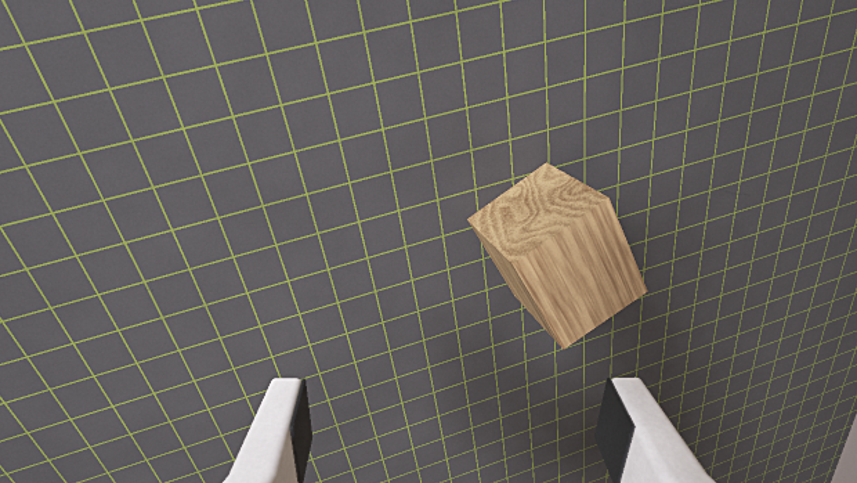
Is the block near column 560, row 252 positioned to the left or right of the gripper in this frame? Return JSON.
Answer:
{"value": "right"}
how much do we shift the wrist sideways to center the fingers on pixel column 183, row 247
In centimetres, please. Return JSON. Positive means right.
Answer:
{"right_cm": -10}
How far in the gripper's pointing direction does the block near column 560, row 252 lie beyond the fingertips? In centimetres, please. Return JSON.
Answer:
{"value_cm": 10}
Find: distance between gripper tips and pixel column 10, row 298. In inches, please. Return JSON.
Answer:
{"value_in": 7}
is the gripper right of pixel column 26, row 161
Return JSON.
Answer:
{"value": true}
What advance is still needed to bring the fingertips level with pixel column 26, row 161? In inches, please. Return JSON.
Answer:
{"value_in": 4}
